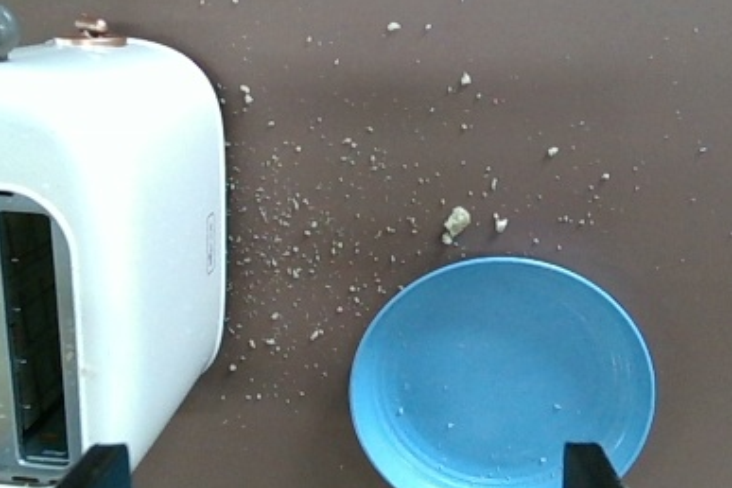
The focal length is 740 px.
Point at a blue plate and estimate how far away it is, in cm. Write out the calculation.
Location: (500, 362)
Edge pixels: (382, 473), (620, 305)
Size in pixels = sqrt((620 - 382)^2 + (473 - 305)^2) = 291 px
Actual size: about 19.7 cm
Distance from the camera = focal length * actual size / size in pixels = 740 * 19.7 / 291 = 50.1 cm
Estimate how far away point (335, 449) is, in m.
0.523
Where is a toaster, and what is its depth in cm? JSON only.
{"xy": [72, 150], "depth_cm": 30.8}
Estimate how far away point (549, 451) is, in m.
0.506
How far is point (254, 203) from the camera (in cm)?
47.9
